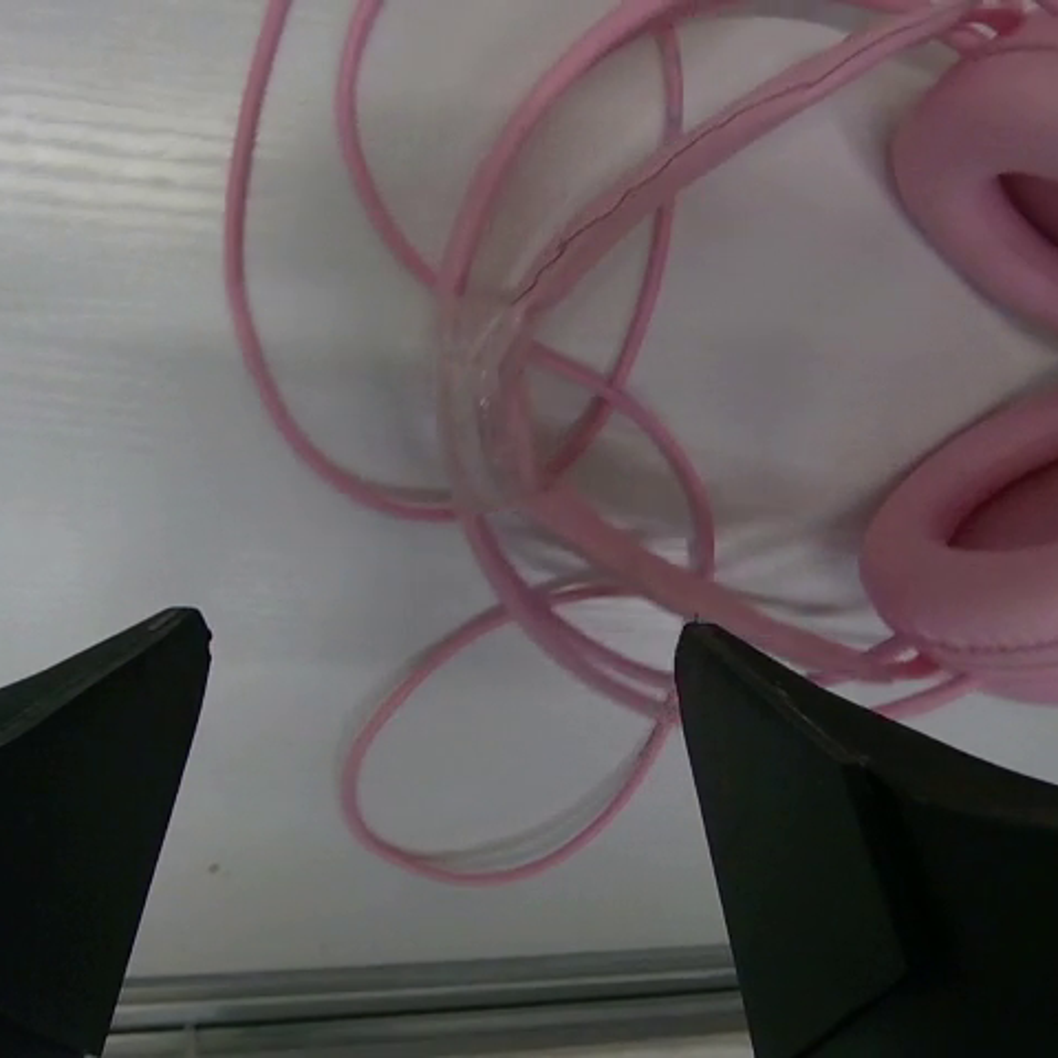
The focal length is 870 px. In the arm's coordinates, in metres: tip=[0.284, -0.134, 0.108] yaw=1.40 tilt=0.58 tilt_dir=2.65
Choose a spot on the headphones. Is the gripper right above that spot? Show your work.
Headphones: at (1017, 563)
Going straight down, the gripper lands at: (380, 483)
Error right in the picture ≈ 0.140 m
Error up in the picture ≈ -0.005 m
Picture right, in the arm's axes = (cos(yaw), sin(yaw)) = (cos(1.40), sin(1.40)) = (0.170, 0.985)
Picture up, in the arm's axes = (-sin(yaw), cos(yaw)) = (-0.985, 0.170)
Move = error right * picture right + error up * picture up = 0.140 * (0.170, 0.985) + (-0.005) * (-0.985, 0.170) = (0.029, 0.137) m
New position = tip + move = (0.284, -0.134) + (0.029, 0.137) = (0.313, 0.003) m
Distance to move = sqrt(0.029^2 + 0.137^2) = 0.140 m
Lined up (within 0.02 m)? 0.140 >= 0.02, so no
